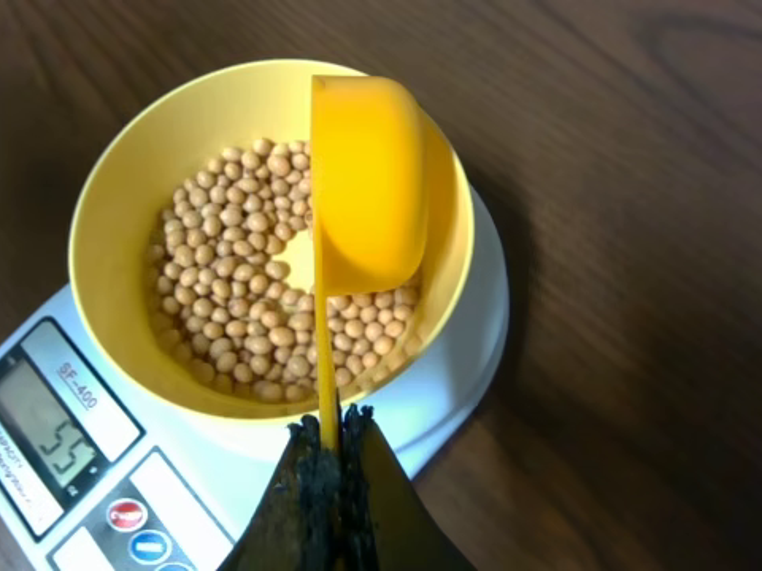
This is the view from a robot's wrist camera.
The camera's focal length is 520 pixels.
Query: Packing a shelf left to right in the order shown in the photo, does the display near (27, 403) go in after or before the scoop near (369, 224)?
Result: before
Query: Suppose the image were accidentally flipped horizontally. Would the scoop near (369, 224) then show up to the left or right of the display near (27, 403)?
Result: left
